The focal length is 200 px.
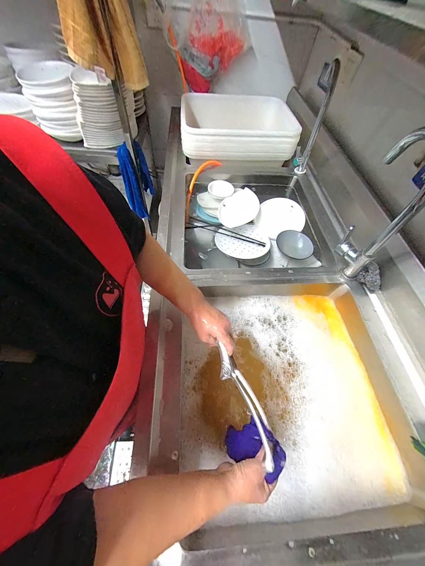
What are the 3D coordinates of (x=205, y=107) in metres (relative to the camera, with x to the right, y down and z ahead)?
(-0.036, -0.898, 1.031)

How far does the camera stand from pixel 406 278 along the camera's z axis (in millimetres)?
534

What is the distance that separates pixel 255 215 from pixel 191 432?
2.407 ft

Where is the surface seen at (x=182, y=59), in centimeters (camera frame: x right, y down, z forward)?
(-15.2, -113.4, 102.1)

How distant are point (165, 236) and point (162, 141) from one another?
1.095m

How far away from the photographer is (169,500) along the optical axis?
11.01 inches

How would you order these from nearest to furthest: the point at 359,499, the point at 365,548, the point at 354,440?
the point at 365,548 < the point at 359,499 < the point at 354,440

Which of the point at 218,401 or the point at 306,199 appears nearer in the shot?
the point at 218,401

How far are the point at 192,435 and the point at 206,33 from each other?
1.639 meters

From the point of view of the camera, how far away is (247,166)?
902 millimetres

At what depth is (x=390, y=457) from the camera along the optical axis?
47.5cm

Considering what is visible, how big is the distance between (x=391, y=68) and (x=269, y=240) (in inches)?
27.12

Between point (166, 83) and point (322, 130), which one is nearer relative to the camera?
point (322, 130)

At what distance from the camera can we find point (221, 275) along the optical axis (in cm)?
61.1

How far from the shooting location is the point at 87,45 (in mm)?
616

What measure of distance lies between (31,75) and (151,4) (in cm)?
61.9

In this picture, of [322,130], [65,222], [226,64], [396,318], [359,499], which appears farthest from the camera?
[226,64]

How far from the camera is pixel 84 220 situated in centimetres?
22.6

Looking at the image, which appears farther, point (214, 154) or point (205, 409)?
point (214, 154)

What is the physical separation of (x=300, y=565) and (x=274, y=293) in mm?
547

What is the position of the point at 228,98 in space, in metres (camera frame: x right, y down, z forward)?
(0.080, -0.937, 1.024)

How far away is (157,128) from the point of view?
1346 millimetres

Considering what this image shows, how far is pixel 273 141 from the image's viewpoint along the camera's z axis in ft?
2.880
